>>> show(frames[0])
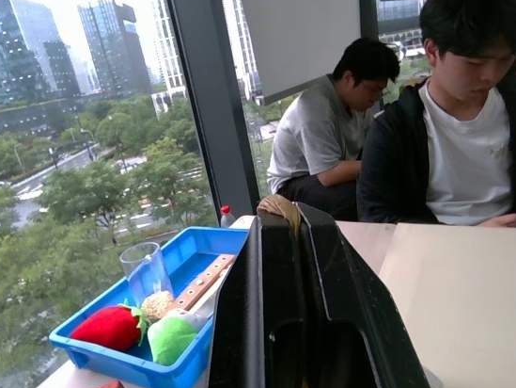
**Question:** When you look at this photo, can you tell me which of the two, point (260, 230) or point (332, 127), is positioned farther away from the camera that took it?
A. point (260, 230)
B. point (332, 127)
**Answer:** B

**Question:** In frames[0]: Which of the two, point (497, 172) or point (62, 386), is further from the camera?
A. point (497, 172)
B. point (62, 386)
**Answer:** A

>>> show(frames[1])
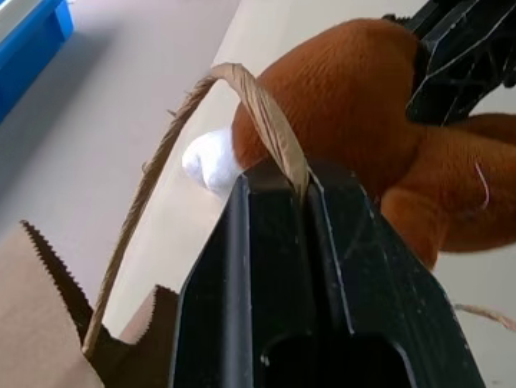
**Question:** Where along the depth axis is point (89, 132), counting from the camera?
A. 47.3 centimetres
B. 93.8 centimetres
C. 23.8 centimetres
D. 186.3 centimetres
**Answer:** A

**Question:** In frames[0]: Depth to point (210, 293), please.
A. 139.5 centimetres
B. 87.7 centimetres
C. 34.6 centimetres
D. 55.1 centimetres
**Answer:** D

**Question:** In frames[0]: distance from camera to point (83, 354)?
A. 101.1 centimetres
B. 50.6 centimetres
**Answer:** B

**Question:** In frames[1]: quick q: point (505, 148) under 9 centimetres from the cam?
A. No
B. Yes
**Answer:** A

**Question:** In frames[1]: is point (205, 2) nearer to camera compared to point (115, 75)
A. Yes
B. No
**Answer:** B

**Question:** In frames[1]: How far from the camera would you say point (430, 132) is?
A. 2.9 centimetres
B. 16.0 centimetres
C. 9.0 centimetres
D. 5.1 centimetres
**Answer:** B

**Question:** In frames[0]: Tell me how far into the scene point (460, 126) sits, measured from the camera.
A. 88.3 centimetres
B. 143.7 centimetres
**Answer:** A

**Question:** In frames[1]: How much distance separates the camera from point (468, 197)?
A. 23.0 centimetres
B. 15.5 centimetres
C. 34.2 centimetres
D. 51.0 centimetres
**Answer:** B

